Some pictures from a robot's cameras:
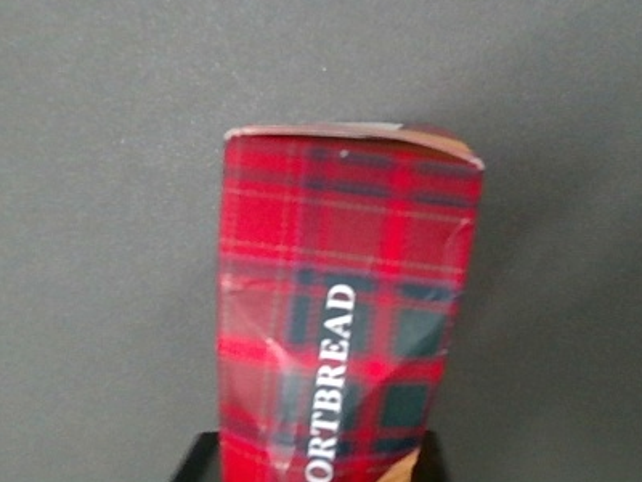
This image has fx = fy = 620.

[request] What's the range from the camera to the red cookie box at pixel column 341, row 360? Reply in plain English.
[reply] Depth: 116 mm.
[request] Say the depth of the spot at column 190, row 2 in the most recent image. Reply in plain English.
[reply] It's roughly 191 mm from the lens.
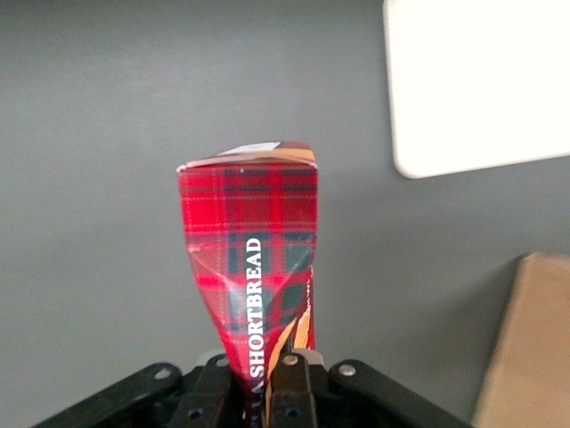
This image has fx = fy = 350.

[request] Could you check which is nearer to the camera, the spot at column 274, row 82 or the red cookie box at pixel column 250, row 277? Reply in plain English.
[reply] The red cookie box at pixel column 250, row 277 is closer to the camera.
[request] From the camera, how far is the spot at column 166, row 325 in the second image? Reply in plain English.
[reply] It's 551 mm away.
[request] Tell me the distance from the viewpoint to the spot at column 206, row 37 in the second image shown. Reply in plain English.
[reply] Approximately 454 mm.
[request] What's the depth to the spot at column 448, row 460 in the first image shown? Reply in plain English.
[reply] I'd say 209 mm.
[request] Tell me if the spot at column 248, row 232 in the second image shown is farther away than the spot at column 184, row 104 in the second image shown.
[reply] No.
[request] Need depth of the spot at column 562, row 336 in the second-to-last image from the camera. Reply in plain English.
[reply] 197 mm from the camera.
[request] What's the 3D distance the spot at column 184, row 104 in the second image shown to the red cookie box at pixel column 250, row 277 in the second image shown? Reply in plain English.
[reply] Around 428 mm.
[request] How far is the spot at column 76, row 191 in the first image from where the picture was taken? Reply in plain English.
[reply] Depth: 205 mm.
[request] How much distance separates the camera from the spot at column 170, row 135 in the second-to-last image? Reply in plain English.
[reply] Roughly 199 mm from the viewpoint.
